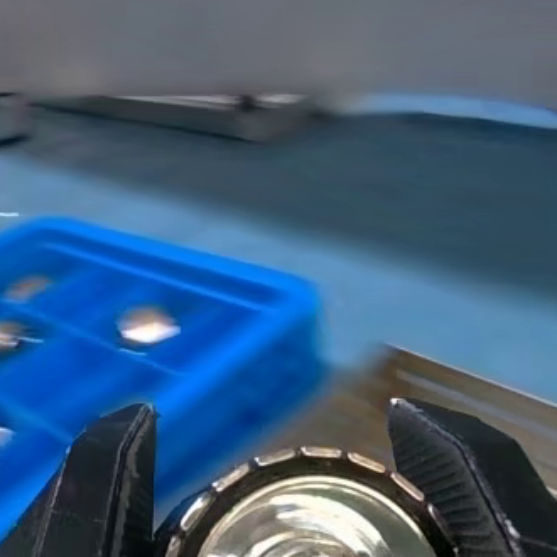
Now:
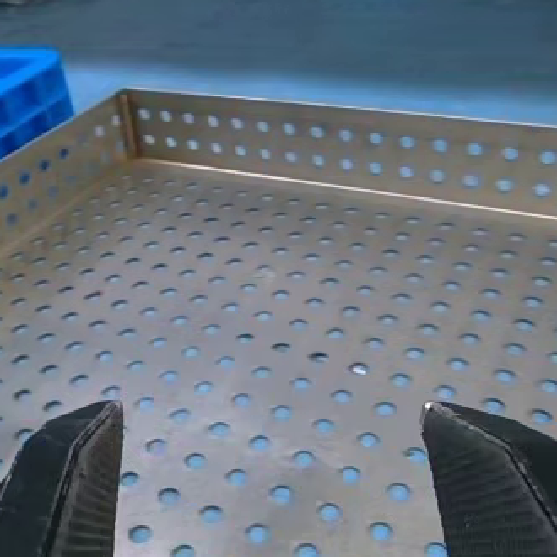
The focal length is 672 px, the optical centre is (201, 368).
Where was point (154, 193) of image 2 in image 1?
hidden
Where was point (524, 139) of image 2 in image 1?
out of view
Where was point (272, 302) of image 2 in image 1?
out of view
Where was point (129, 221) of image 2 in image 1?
hidden
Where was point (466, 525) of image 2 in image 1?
on the gripper
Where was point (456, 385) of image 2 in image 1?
out of view
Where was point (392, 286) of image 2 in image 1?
out of view
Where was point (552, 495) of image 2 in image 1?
on the gripper
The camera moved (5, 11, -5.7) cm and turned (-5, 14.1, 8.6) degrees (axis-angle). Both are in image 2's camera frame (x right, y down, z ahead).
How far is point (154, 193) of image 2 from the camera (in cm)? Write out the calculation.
Match in image 1: hidden, so can't triangulate
Depth by eye ≈ 35.1 cm
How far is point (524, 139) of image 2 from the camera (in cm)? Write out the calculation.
Match in image 1: out of view, so can't triangulate
Depth by eye ≈ 27.7 cm
